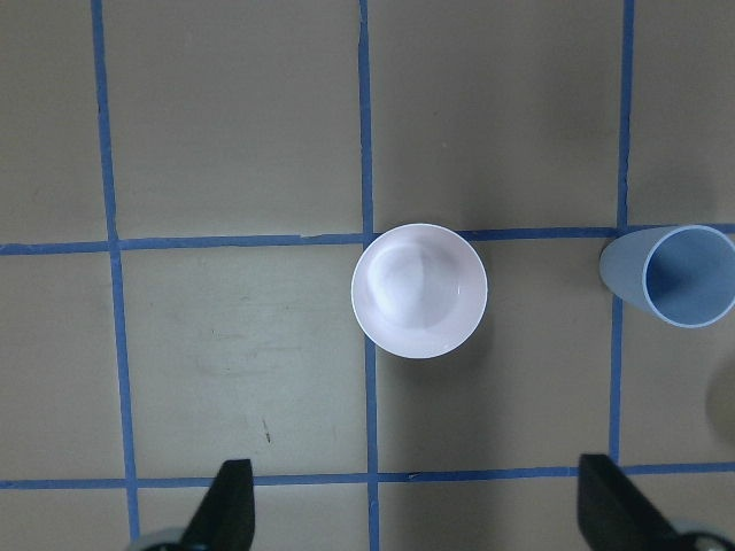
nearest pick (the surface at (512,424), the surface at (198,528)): surface at (198,528)
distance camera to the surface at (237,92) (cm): 48.8
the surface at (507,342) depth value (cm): 52.6
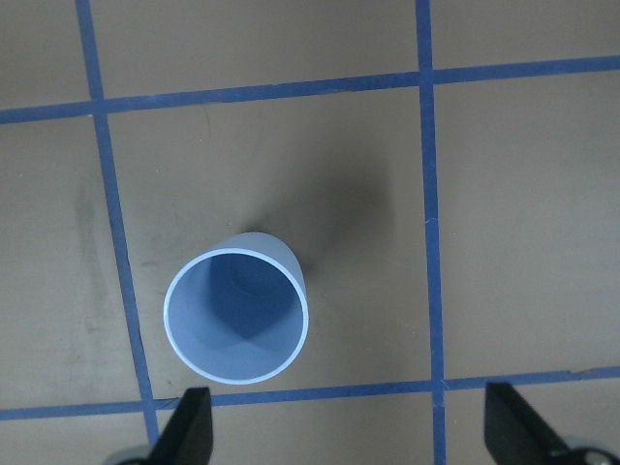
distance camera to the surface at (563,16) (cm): 30.3
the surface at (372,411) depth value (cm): 36.6
